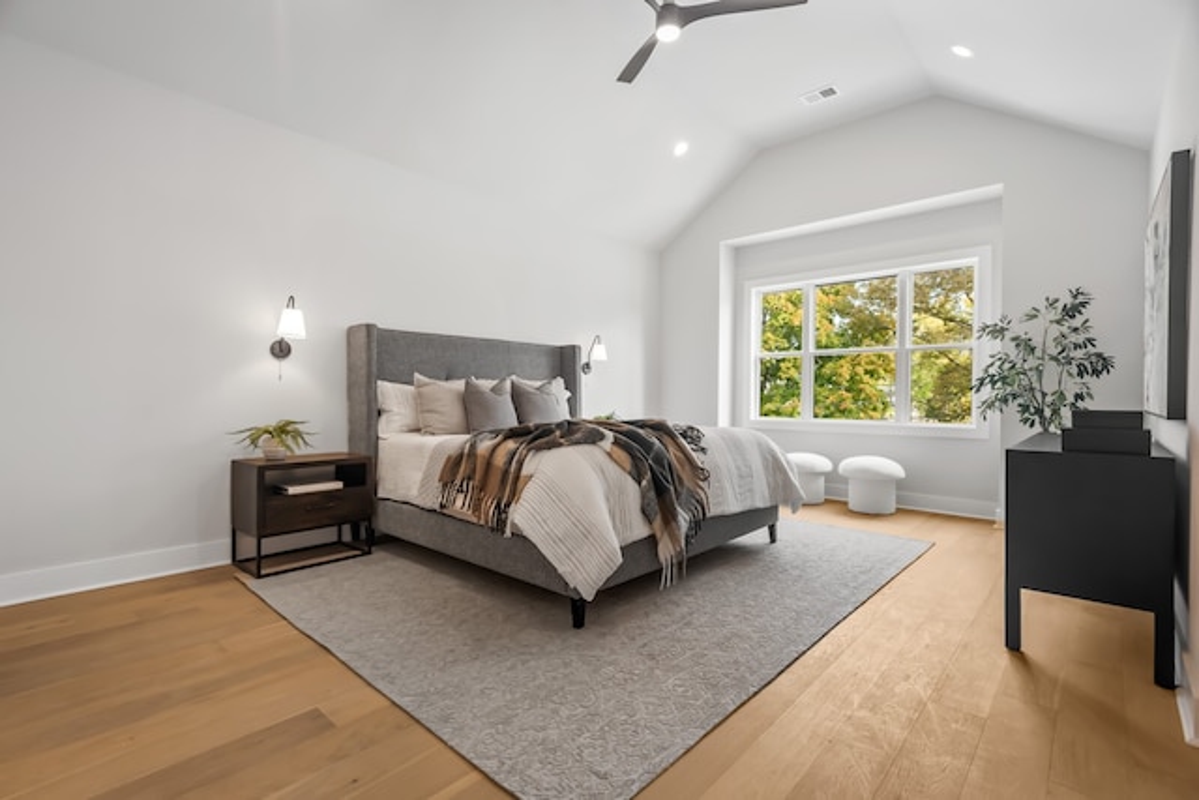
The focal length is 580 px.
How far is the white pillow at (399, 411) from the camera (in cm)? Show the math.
Edges: (381, 379), (381, 436)
Physical size ≈ 37.1 cm
Apparent size = 436 - 379 = 57 px
Depth = focal length * physical size / apparent size = 580 * 37.1 / 57 = 377.5 cm
